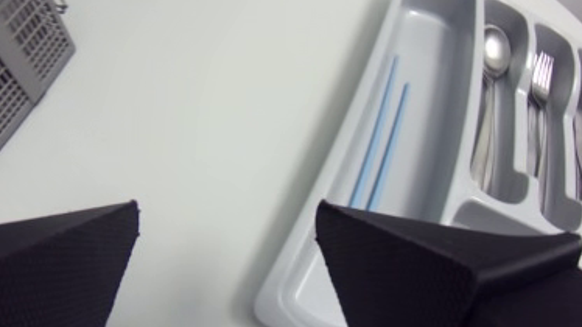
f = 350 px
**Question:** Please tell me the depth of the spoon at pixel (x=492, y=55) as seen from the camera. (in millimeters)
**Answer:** Approximately 310 millimeters

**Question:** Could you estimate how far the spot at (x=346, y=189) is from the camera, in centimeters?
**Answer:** Approximately 25.5 centimeters

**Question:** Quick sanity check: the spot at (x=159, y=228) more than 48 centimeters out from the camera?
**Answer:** No

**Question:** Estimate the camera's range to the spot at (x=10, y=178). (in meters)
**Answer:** Approximately 0.239 meters

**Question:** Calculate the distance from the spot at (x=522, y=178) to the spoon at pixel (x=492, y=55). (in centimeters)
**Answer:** Approximately 15.0 centimeters

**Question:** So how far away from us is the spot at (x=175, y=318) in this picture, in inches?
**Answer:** Approximately 8.2 inches

